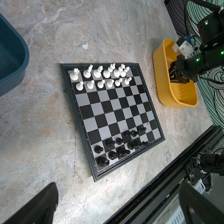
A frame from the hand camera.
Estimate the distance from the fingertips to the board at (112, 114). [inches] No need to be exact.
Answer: 9 inches.
